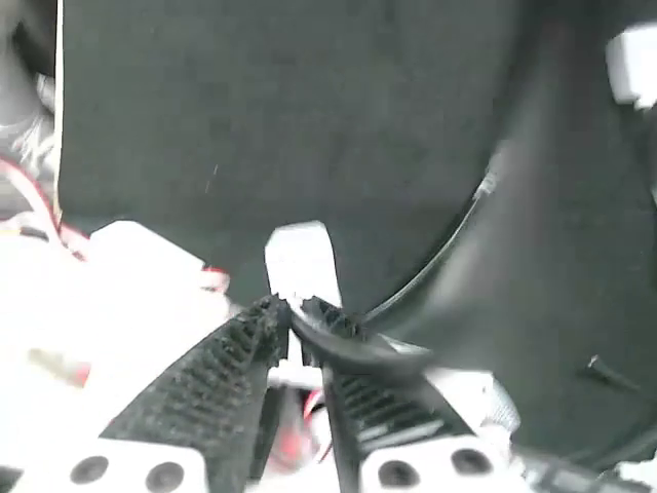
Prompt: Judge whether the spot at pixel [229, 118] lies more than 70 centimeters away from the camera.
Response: No.

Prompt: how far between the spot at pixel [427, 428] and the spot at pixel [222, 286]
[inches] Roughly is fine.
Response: 9 inches

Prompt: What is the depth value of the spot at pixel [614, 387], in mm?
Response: Maybe 332 millimeters.

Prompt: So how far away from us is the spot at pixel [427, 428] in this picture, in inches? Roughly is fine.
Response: It's roughly 3 inches from the lens.

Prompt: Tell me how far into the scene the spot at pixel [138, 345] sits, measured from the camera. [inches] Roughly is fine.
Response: Looks like 11 inches.

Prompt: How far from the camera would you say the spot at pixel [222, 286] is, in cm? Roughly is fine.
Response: Its depth is about 29 centimeters.

